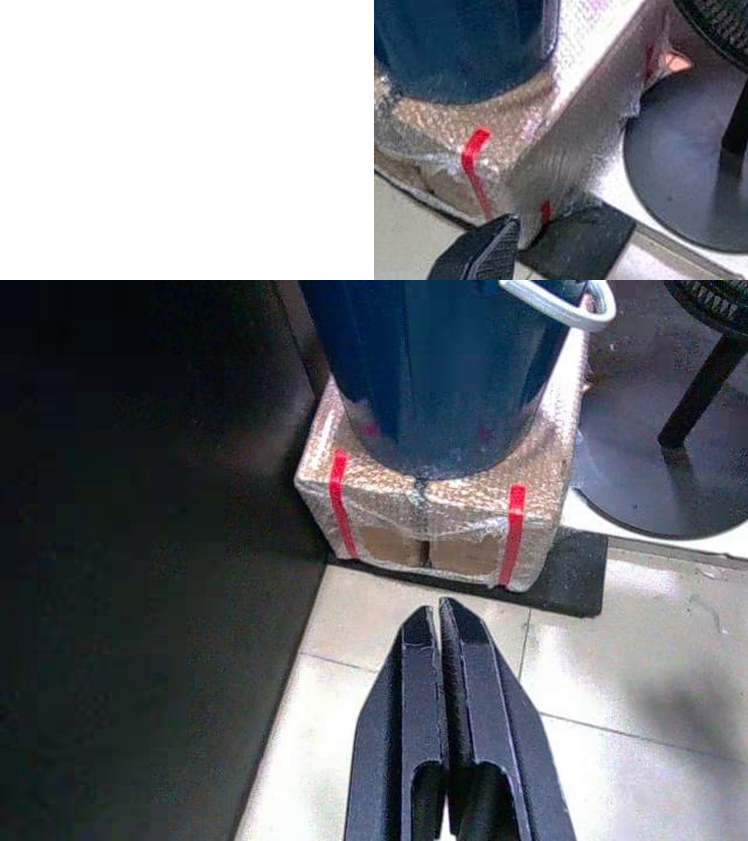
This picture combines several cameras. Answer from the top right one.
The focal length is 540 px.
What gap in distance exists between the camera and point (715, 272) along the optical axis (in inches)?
30.24

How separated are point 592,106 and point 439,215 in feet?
1.043

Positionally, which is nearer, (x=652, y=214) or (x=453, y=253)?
(x=453, y=253)

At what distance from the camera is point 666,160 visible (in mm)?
801

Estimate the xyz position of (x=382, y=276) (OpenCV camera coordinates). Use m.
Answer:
(-0.250, 0.194, 0.789)

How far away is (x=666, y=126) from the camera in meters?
0.832

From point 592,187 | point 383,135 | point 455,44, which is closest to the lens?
point 455,44

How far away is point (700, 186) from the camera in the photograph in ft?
2.558

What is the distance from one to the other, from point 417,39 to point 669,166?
428 millimetres

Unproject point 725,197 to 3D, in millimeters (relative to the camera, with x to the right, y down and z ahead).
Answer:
(244, 85, 772)

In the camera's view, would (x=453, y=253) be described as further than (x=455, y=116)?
No

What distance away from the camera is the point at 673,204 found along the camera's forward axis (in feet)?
2.529

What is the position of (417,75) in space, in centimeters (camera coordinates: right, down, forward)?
(-14.5, -6.5, 57.0)

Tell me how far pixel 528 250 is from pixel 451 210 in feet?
0.398

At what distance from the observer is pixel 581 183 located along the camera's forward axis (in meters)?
0.762

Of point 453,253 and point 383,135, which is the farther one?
point 383,135

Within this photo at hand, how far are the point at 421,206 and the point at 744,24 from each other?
55.9cm

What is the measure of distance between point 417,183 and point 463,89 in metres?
0.228

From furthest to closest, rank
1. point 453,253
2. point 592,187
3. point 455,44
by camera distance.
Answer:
1. point 592,187
2. point 455,44
3. point 453,253

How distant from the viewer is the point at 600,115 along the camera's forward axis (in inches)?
28.17

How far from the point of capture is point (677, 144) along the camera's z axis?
0.814 m

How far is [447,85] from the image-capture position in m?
0.577

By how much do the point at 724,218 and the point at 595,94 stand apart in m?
0.273
